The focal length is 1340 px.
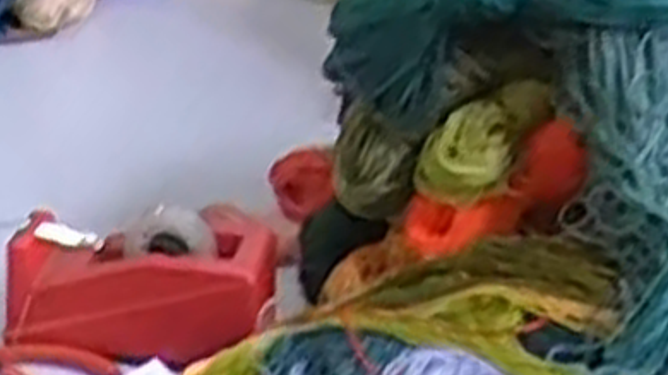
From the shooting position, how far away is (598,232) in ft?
2.150

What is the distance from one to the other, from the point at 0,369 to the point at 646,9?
0.392 metres

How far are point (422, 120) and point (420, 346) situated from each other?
15.6 centimetres

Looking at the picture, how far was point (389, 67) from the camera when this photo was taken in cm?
71.8

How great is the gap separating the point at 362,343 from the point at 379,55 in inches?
7.06

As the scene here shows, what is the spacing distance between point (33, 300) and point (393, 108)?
229mm

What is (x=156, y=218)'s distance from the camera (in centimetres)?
74.8

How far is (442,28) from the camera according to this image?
68.7 cm

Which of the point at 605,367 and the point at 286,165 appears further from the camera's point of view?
the point at 286,165

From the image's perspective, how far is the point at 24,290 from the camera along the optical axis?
745 millimetres

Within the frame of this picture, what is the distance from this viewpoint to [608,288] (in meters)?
0.650

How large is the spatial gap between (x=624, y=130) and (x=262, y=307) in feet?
0.685

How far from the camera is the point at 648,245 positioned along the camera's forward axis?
2.119 ft

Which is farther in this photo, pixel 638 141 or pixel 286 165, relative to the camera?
pixel 286 165

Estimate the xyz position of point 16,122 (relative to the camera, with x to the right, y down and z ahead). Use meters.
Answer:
(-0.274, -0.057, 1.138)

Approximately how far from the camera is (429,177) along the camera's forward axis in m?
0.705

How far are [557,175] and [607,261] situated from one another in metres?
0.076

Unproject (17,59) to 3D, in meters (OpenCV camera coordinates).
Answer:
(-0.294, -0.120, 1.228)

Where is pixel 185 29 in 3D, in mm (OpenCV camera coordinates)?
(-148, -158, 1334)

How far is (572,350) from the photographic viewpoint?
63.0 centimetres
